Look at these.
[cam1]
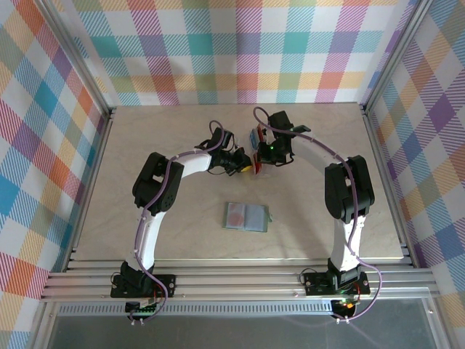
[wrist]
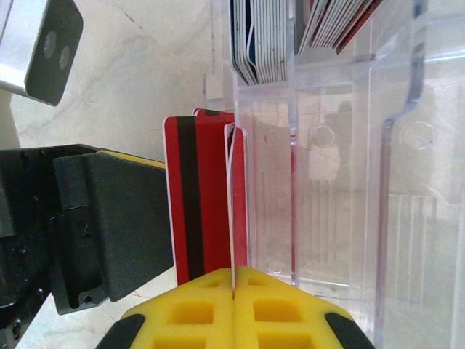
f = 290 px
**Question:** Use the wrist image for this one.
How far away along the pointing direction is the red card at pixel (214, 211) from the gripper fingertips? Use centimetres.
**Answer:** 1.1 centimeters.

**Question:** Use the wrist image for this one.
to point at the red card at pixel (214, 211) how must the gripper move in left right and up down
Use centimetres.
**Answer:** 0.6 centimeters left and 2.0 centimeters up.

